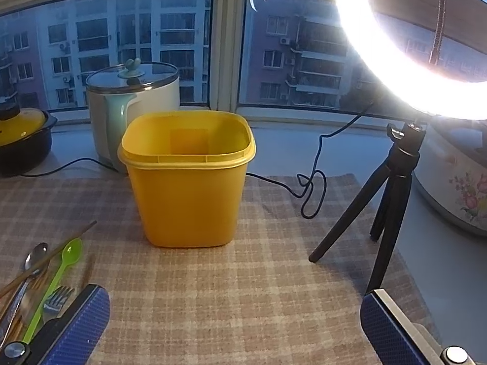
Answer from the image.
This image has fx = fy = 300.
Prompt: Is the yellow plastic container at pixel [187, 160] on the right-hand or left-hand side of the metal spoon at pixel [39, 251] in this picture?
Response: right

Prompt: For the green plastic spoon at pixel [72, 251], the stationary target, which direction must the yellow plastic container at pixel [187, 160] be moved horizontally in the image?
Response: left

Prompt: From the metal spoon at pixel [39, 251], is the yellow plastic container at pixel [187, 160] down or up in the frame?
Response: up

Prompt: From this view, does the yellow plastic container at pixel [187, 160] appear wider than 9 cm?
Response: yes

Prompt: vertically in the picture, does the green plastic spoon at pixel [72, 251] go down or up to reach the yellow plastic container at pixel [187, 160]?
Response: up

